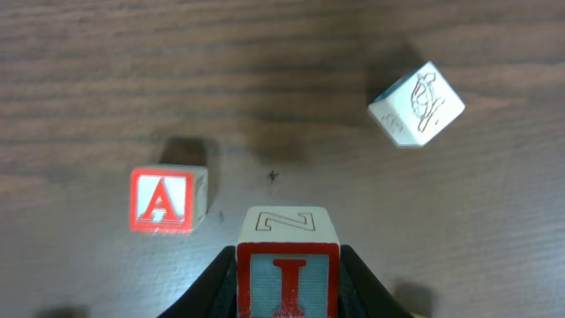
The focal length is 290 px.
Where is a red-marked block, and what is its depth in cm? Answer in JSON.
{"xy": [169, 185], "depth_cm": 13.6}
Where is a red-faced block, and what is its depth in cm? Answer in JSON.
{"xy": [289, 243], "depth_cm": 8.2}
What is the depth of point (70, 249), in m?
0.17
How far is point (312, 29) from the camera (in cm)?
16.6
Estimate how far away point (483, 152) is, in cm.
17.4
